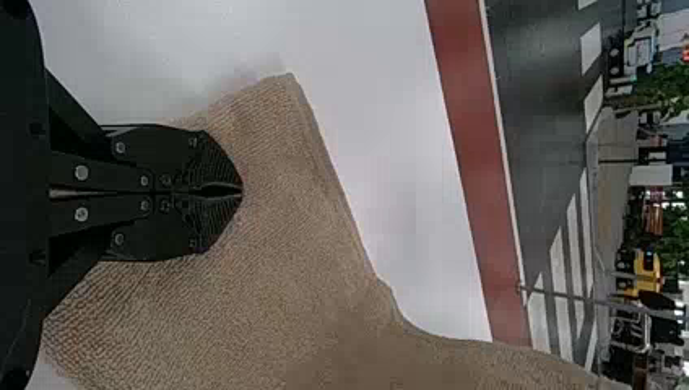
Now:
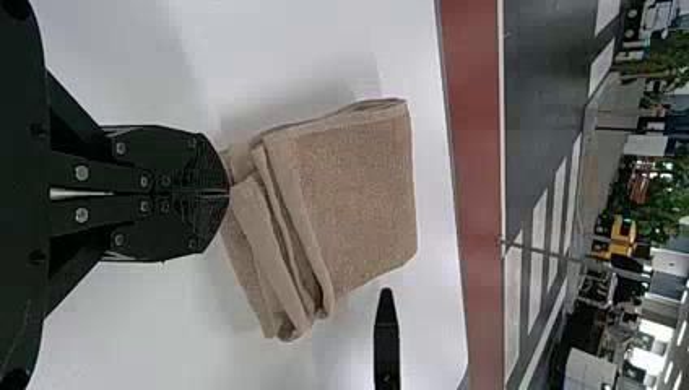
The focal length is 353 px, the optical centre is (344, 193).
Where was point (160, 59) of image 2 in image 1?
out of view
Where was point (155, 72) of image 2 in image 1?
out of view
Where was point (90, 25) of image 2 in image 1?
out of view
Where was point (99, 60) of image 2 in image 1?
out of view
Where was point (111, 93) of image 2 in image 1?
out of view
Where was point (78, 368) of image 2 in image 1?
out of view
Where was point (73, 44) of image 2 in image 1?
out of view
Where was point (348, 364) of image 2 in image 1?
out of view
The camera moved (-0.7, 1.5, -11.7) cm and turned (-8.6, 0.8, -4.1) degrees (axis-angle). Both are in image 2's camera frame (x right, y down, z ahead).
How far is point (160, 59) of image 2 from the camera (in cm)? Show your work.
In image 1: out of view, so can't triangulate
Depth by eye ≈ 22.4 cm
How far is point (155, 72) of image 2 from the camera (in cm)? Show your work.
In image 1: out of view, so can't triangulate
Depth by eye ≈ 22.4 cm
